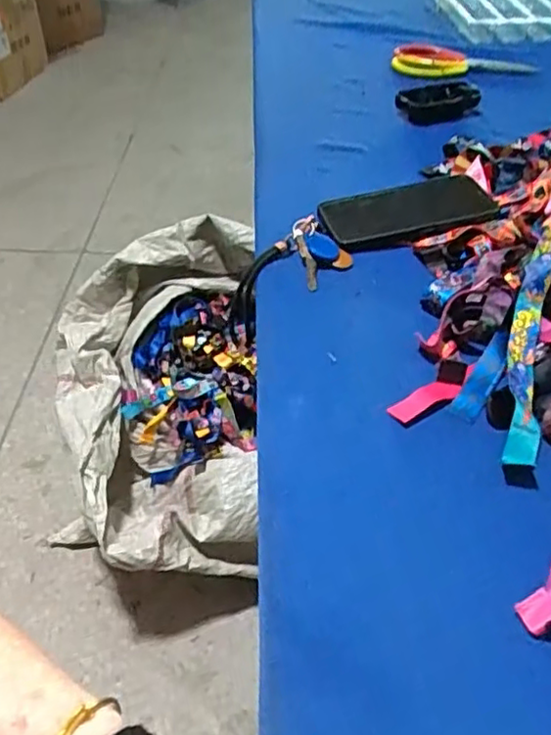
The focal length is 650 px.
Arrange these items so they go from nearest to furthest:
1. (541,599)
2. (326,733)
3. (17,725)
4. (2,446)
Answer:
(17,725) → (326,733) → (541,599) → (2,446)

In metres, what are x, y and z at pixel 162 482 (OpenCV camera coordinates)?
(-0.186, 0.188, 1.077)

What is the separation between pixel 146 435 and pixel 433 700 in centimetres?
78.6

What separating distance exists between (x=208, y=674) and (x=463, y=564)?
77.5 cm

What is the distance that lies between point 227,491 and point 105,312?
40.4cm

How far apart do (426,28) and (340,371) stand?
0.992 metres

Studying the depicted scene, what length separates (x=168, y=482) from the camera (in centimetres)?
105.8

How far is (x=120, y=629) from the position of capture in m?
1.093

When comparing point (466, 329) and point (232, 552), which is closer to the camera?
point (466, 329)

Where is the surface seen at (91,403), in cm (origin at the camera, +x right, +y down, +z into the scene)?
(-31.4, 6.1, 110.5)

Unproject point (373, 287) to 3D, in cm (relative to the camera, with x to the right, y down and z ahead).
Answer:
(8.6, -7.1, 56.8)

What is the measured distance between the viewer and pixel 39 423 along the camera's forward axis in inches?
54.69

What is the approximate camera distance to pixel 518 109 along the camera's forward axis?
2.874 feet

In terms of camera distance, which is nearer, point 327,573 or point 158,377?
point 327,573

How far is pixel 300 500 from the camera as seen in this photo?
41.6 cm

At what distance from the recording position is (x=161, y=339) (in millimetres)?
1099

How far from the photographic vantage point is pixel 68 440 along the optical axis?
107.9 centimetres

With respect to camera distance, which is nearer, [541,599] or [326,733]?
[326,733]

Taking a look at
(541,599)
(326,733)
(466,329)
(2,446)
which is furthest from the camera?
(2,446)

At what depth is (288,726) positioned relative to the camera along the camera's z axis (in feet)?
1.071

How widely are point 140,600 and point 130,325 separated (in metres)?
0.489

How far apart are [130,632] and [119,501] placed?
0.227m

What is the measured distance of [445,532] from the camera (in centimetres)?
40.5
